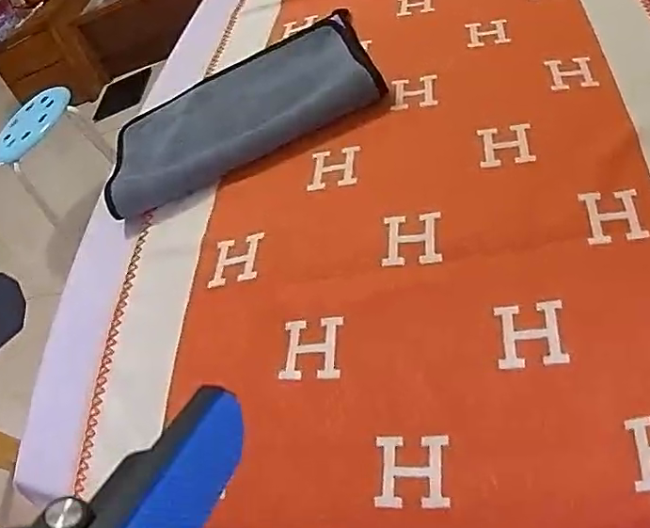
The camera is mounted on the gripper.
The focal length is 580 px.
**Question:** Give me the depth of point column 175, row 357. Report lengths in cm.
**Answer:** 44.9 cm

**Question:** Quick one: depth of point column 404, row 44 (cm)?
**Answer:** 58.9 cm

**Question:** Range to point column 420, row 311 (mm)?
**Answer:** 392 mm

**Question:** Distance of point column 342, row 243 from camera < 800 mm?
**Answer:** Yes

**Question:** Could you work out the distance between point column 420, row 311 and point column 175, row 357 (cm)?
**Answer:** 20.1 cm

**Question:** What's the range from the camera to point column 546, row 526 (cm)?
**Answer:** 28.1 cm

